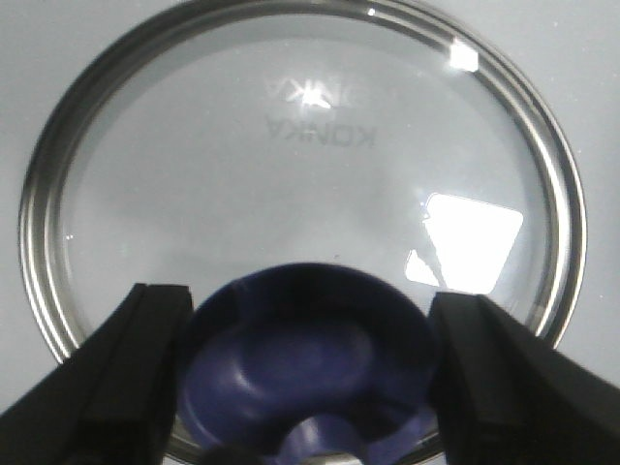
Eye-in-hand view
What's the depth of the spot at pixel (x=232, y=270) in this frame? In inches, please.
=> 6.3 in
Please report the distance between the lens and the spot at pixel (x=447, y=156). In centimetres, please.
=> 14.9 cm
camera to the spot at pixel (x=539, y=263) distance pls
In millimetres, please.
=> 162 mm
